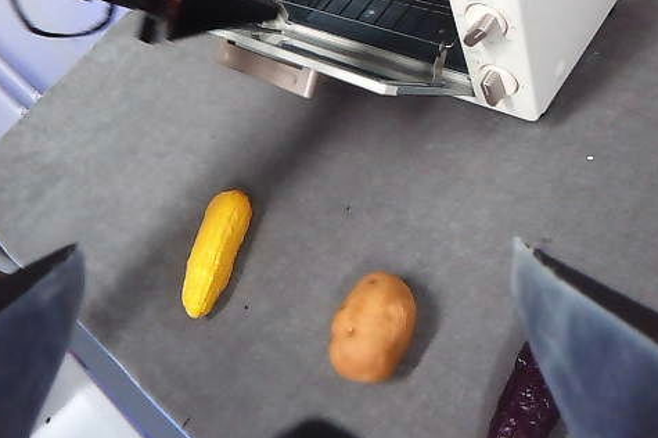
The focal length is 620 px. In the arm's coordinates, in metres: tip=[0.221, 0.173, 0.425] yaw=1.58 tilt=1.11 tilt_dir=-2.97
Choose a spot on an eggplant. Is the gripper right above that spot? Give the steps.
Eggplant: at (525, 419)
Where the gripper would land: below the image
Gap right in the image ≈ 0.045 m
Gap up in the image ≈ 0.075 m
Image right, in the arm's axes = (cos(yaw), sin(yaw)) = (cos(1.58), sin(1.58)) = (-0.009, 1.000)
Image up, in the arm's axes = (-sin(yaw), cos(yaw)) = (-1.000, -0.009)
Move = gap right * image right + gap up * image up = 0.045 * (-0.009, 1.000) + 0.075 * (-1.000, -0.009) = (-0.075, 0.044) m
Goal = tip + move = (0.221, 0.173) + (-0.075, 0.044) = (0.146, 0.217) m
Distance to move = sqrt((-0.075)^2 + 0.044^2) = 0.087 m
Lined up (within 0.02 m)? 0.087 >= 0.02, so no
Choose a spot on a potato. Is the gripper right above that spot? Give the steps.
Potato: at (376, 326)
Where the gripper would land: below the image
Gap right in the image ≈ -0.053 m
Gap up in the image ≈ 0.144 m
Image right, in the arm's axes = (cos(yaw), sin(yaw)) = (cos(1.58), sin(1.58)) = (-0.009, 1.000)
Image up, in the arm's axes = (-sin(yaw), cos(yaw)) = (-1.000, -0.009)
Move = gap right * image right + gap up * image up = -0.053 * (-0.009, 1.000) + 0.144 * (-1.000, -0.009) = (-0.144, -0.054) m
Goal = tip + move = (0.221, 0.173) + (-0.144, -0.054) = (0.077, 0.119) m
Distance to move = sqrt((-0.144)^2 + (-0.054)^2) = 0.154 m
Lined up (within 0.02 m)? 0.154 >= 0.02, so no
